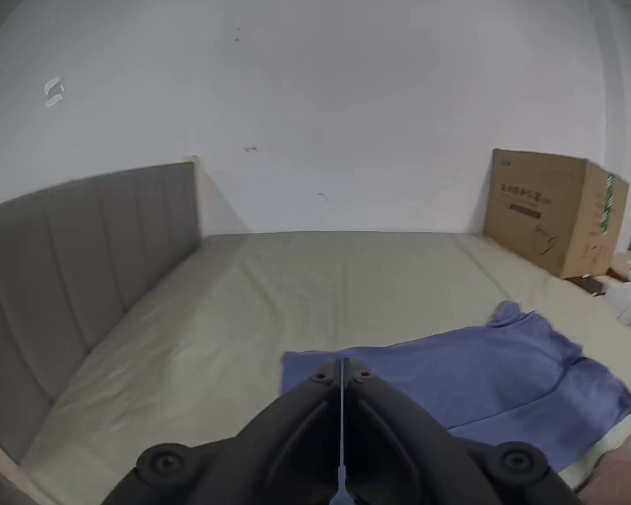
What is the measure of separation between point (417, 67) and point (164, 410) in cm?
147.9

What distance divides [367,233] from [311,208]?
0.290m

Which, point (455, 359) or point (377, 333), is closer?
point (455, 359)

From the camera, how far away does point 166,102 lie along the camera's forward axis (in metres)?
0.947

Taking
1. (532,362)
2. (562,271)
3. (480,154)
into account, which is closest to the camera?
(532,362)

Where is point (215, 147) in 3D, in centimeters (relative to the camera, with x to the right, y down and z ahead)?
(-46.8, -48.1, 104.8)

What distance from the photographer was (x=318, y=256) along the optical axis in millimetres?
916

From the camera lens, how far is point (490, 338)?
0.443 m

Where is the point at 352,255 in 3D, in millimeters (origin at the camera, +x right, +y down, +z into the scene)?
(136, 10, 923)

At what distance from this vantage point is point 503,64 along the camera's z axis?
2.865ft

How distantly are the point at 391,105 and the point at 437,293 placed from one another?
872mm

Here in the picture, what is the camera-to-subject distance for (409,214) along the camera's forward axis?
47.33 inches

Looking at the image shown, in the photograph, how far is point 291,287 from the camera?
70.0 centimetres

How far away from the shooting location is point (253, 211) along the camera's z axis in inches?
45.87

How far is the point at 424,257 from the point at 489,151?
79.8 centimetres

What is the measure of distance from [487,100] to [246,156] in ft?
4.168

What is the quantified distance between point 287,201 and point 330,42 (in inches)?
30.67

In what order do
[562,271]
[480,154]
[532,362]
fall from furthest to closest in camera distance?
[480,154]
[562,271]
[532,362]

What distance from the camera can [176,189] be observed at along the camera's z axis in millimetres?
858

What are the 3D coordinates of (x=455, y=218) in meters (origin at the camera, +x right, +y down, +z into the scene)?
(0.753, -0.190, 1.220)

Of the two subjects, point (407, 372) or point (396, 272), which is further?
point (396, 272)

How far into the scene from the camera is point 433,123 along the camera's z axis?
40.70 inches

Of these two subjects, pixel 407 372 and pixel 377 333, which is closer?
pixel 407 372
